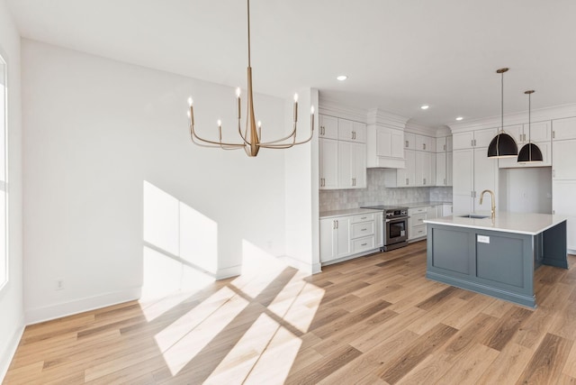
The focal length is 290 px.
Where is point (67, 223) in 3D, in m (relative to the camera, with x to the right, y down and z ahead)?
(-2.29, 0.32, 3.01)

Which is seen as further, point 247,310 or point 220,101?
point 220,101

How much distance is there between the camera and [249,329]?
2.74 meters

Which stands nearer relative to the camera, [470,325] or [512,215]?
[470,325]

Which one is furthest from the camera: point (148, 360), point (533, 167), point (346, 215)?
point (533, 167)

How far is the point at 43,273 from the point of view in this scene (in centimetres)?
289

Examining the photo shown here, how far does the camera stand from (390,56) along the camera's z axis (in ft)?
10.5

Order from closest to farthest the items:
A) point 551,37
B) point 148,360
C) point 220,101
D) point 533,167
point 148,360, point 551,37, point 220,101, point 533,167

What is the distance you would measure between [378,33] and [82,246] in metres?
3.69

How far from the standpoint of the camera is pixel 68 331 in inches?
107

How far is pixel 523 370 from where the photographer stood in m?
2.12

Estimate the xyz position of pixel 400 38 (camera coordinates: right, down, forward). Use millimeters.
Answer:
(1079, -1482, 2793)

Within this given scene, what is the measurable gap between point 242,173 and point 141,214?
1.45m

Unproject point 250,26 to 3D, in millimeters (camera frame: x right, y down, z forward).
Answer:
(-334, -1480, 2592)

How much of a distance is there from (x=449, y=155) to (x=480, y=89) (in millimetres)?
3172

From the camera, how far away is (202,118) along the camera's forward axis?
3873 millimetres

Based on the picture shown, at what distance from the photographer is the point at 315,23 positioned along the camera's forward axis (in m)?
2.56

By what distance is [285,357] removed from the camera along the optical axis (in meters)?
2.30

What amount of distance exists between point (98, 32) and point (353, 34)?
2.38 meters

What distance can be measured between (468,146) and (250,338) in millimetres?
6295

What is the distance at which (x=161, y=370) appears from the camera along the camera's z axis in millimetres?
2164

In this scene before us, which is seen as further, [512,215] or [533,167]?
[533,167]

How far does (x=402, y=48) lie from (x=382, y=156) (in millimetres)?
2813
